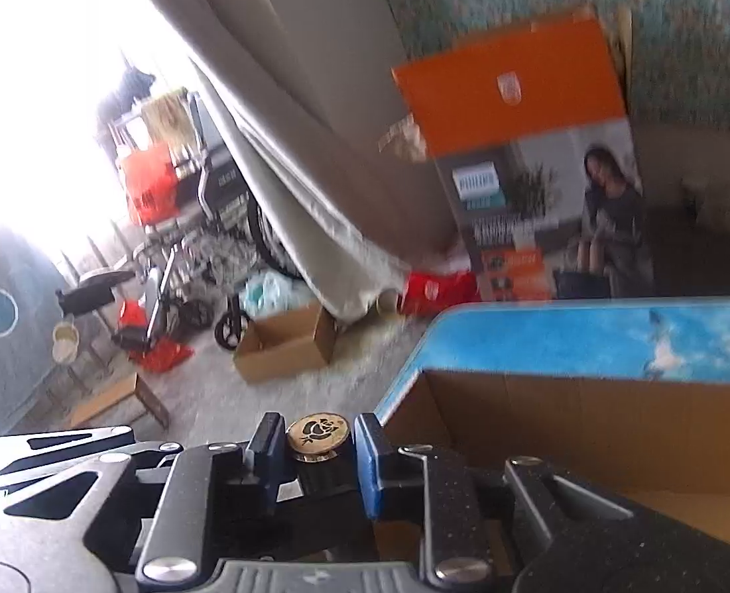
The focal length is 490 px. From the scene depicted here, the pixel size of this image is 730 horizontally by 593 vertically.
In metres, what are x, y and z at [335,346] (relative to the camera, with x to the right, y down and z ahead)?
(-0.094, 0.160, 1.608)

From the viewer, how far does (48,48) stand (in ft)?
5.589

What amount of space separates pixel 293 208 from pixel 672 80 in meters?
1.276

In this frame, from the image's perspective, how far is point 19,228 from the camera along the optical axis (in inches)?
72.25

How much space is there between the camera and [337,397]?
1.382 meters

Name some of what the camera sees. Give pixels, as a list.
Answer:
- round gold cap (319, 431)

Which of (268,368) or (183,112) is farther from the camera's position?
(183,112)

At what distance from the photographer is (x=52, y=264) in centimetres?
195.8

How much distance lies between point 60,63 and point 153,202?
0.864 metres

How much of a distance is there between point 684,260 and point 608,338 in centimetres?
100.1

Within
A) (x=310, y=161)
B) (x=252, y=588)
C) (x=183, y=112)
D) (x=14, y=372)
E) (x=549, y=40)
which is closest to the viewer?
(x=252, y=588)

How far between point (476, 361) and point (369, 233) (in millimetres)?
915

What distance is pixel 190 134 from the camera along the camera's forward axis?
2176 mm

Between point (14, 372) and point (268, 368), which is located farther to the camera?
point (14, 372)

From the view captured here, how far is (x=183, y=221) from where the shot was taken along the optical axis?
1745 mm

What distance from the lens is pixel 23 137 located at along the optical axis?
5.832ft

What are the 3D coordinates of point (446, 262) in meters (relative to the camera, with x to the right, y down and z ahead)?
(0.242, -0.103, 1.462)

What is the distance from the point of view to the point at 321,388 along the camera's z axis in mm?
1441
